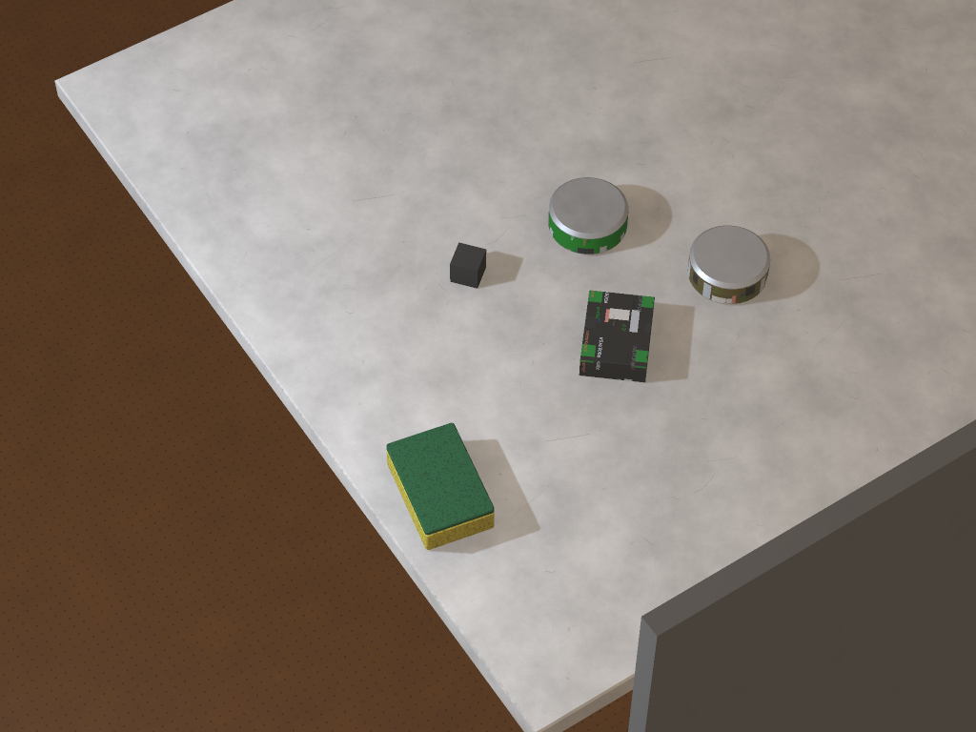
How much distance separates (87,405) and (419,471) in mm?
1190

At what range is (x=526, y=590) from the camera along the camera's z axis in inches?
86.36

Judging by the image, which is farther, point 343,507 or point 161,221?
point 343,507

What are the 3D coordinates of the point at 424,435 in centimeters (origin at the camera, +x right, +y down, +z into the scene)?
(-6.3, 6.8, 225.7)

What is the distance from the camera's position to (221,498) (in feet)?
10.538

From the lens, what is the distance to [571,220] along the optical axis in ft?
7.930

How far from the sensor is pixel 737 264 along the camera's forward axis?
7.818 feet

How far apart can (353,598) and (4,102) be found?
108.5cm

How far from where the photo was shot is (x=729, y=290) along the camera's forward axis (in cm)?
237.2

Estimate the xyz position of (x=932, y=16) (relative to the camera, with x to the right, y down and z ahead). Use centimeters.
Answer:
(51.6, -40.5, 264.2)

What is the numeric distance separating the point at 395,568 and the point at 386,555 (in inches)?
0.97

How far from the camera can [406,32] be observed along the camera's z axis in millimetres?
2625

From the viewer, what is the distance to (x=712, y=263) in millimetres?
2384

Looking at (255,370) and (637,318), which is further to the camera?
(255,370)

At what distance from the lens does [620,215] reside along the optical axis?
2.421 meters

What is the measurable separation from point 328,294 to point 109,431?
3.174 feet

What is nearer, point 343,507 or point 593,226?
point 593,226
